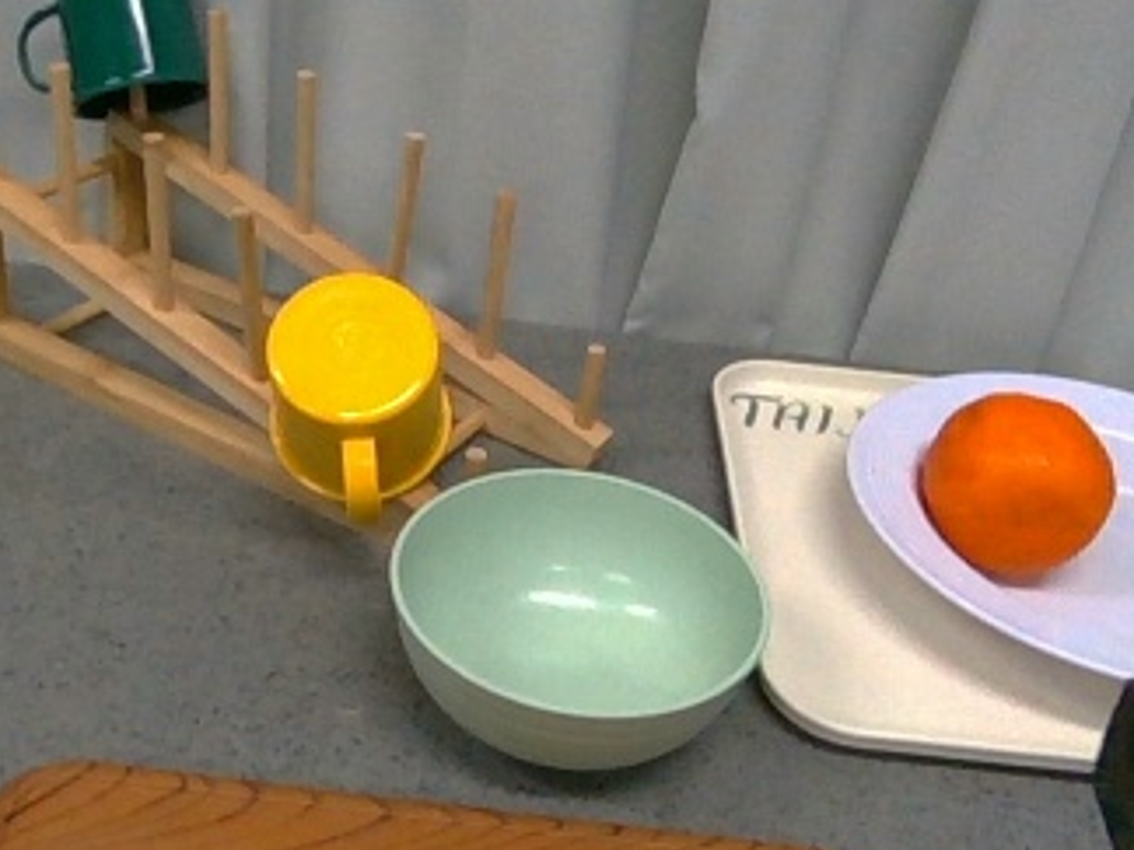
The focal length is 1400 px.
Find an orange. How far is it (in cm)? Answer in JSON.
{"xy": [1020, 480], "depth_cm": 57.2}
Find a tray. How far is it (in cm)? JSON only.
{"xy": [873, 662], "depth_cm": 56.1}
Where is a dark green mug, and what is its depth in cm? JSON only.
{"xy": [117, 5], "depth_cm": 66.0}
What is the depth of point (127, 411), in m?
0.69
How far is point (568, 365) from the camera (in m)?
0.75
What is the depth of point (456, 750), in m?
0.51
